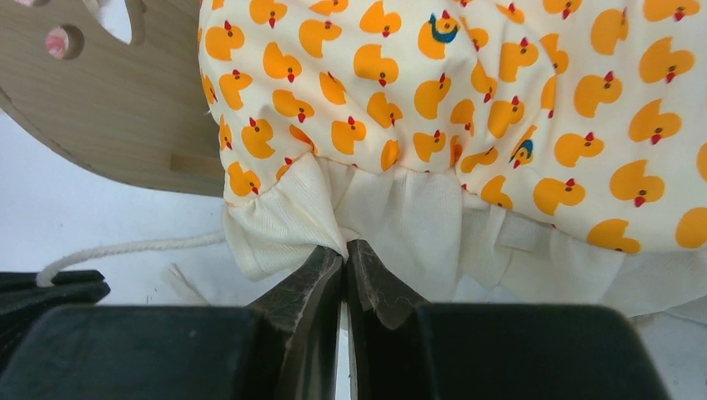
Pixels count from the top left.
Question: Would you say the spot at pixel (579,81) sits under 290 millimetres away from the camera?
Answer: Yes.

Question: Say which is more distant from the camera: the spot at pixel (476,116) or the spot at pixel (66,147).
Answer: spot at pixel (66,147)

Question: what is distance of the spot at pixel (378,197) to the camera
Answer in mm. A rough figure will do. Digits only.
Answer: 154

